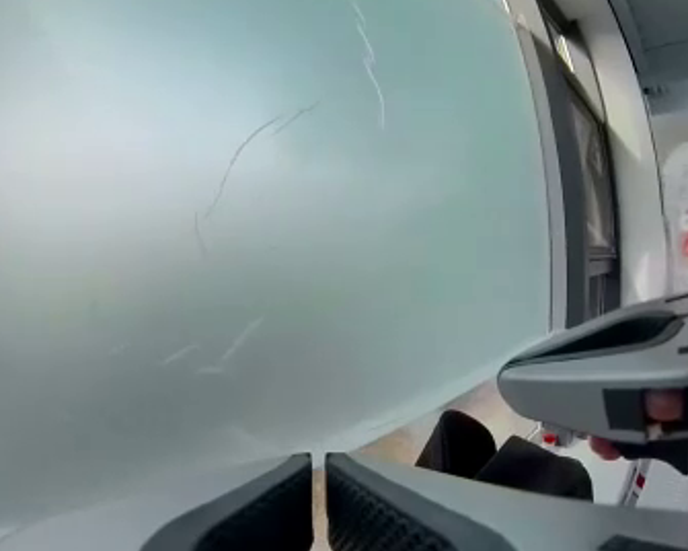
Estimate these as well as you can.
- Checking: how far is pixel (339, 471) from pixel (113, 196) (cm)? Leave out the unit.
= 36.0
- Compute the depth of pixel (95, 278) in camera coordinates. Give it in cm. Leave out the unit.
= 27.9
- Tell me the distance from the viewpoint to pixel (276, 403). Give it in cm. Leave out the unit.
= 40.2
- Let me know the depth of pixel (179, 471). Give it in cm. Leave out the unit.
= 31.8
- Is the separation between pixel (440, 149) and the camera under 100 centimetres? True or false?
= True
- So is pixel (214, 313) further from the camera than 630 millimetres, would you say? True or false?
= False
